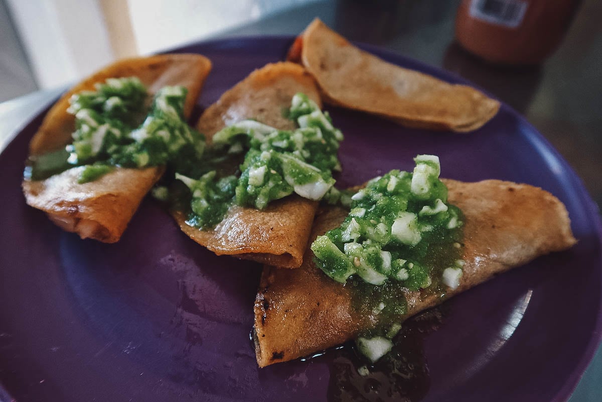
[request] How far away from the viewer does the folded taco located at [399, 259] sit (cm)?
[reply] 19.1 cm.
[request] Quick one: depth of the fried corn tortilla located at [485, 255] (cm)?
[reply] 20.5 cm.
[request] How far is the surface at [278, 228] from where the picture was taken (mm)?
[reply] 201 mm.
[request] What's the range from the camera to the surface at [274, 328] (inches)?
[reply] 7.3 in.
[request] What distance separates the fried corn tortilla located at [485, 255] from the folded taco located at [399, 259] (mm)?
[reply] 39 mm.
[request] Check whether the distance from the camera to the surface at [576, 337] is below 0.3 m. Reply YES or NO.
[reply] YES.
